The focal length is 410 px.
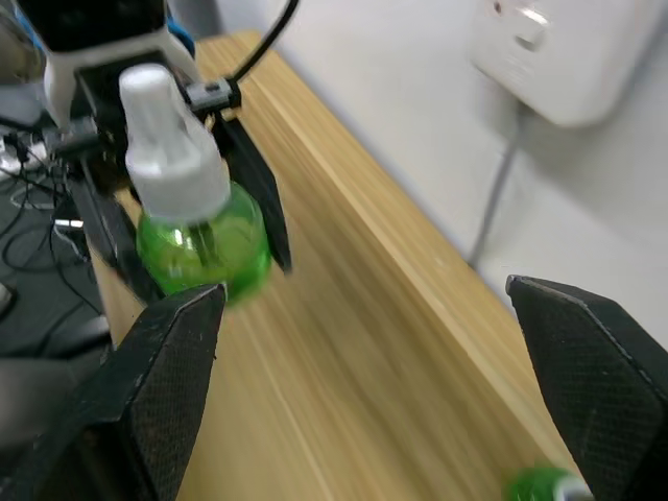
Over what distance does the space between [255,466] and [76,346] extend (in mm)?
715

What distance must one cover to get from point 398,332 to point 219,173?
22.7 cm

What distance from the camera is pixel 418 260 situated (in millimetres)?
359

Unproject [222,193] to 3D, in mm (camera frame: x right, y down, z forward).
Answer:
(-35, -18, 129)

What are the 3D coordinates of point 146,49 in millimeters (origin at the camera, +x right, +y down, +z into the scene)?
(-74, -78, 159)

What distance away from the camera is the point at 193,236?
0.129 m

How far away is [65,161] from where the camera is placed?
150 millimetres

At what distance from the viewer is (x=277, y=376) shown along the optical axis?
29.4cm

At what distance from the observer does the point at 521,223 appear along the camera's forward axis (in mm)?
292

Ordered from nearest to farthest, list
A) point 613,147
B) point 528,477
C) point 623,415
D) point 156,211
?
point 623,415, point 156,211, point 613,147, point 528,477

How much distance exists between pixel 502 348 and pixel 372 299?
0.351 feet

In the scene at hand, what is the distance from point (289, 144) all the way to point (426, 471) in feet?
1.096

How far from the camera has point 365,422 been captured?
27.8cm

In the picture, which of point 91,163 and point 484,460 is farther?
point 484,460

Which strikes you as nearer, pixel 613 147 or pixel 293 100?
pixel 613 147

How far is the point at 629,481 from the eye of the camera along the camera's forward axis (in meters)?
0.062

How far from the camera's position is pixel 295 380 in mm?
293

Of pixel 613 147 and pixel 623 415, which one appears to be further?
pixel 613 147

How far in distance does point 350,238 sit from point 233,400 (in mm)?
167

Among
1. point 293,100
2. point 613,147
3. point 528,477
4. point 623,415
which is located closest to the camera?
point 623,415

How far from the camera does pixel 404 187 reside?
0.428 m

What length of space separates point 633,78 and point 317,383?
0.253 metres

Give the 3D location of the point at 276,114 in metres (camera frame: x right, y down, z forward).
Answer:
(-0.069, -0.158, 0.478)
